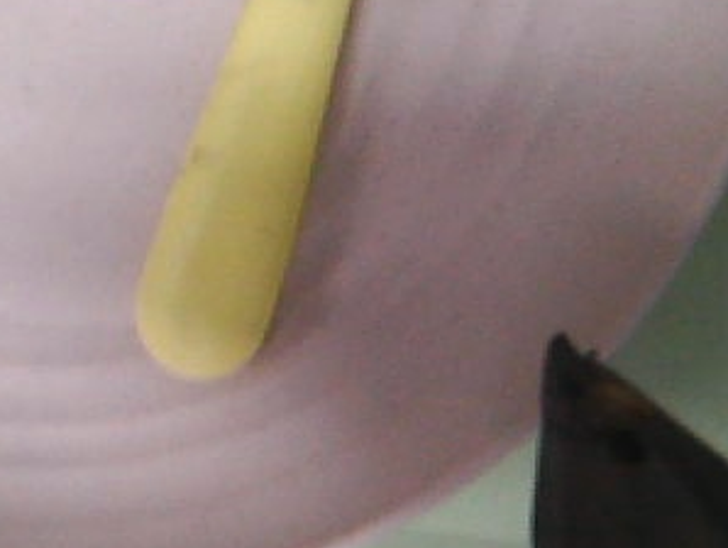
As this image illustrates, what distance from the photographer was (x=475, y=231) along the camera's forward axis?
20.0 centimetres

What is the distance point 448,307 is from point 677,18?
0.06 m

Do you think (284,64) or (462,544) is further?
(462,544)

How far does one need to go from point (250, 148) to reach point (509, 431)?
0.06 meters

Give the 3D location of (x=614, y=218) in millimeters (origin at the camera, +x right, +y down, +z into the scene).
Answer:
(37, -9, 187)

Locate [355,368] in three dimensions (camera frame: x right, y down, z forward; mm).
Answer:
(-2, 15, 199)

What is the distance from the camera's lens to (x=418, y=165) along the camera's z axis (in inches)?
8.06

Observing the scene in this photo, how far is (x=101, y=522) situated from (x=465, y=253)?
7.2 centimetres

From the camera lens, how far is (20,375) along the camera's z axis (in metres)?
0.20

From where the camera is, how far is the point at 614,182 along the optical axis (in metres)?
0.19

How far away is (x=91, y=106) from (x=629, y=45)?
0.288 ft

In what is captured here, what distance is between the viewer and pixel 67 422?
0.20 metres

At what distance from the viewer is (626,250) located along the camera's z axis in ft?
0.60

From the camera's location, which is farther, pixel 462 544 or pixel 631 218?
pixel 462 544

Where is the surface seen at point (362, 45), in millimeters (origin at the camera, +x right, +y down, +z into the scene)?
(0, -38, 200)

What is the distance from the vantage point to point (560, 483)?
0.372 ft

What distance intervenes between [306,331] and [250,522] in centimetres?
3.2

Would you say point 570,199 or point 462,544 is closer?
point 570,199

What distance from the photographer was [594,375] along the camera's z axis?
0.12 m

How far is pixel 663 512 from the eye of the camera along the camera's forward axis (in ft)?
0.30

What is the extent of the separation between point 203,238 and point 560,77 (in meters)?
0.06
